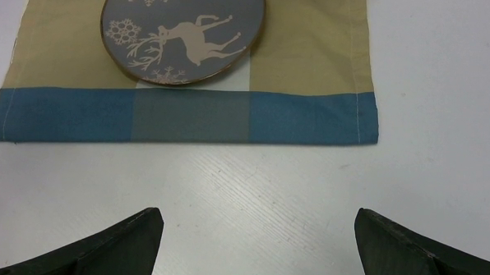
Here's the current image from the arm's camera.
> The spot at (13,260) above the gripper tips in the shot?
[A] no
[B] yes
[A]
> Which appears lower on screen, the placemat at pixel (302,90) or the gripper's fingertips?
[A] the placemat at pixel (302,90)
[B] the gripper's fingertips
[B]
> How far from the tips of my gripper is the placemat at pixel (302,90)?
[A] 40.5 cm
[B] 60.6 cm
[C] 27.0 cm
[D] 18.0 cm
[C]
